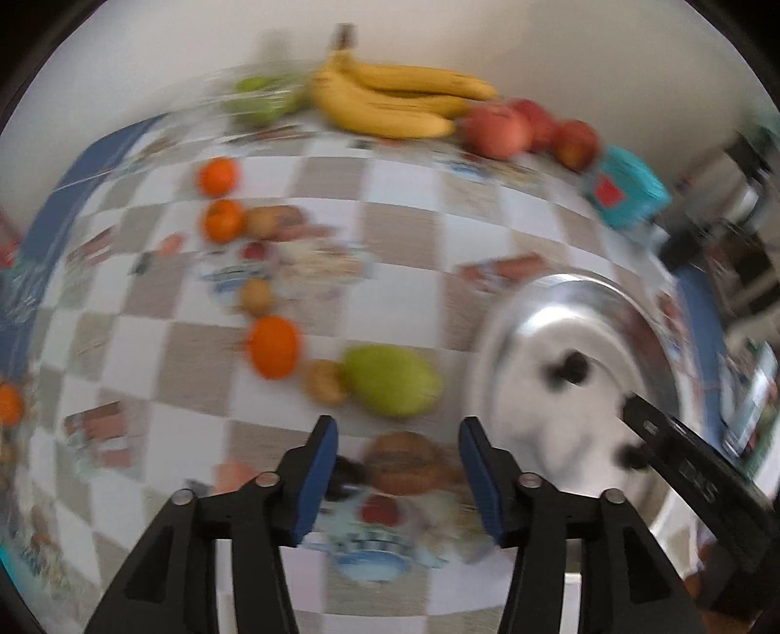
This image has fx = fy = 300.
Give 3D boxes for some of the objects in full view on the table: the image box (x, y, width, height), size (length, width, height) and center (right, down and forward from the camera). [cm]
- orange fruit: [247, 316, 54, 63], [3.1, 3.0, 3.1], [-6.6, 2.0, 16.7] cm
- orange fruit: [202, 199, 44, 45], [3.4, 2.9, 2.8], [-13.0, -7.5, 20.3] cm

